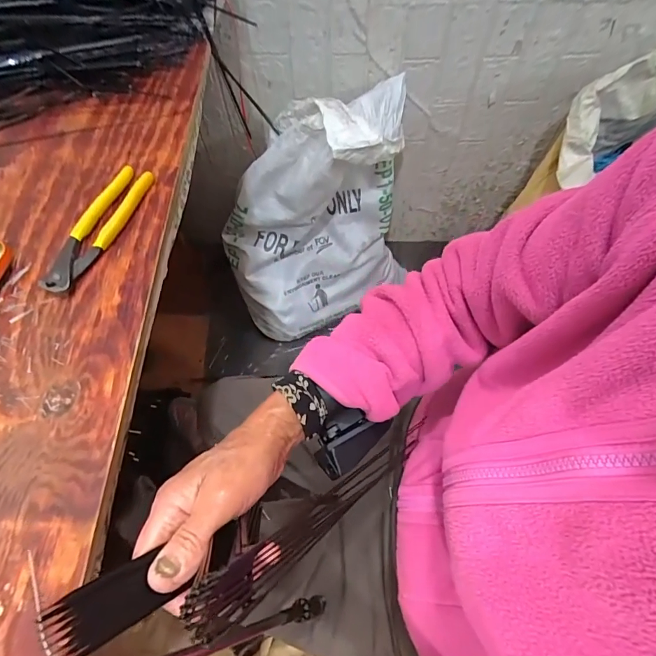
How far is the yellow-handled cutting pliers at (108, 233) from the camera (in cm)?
42.1
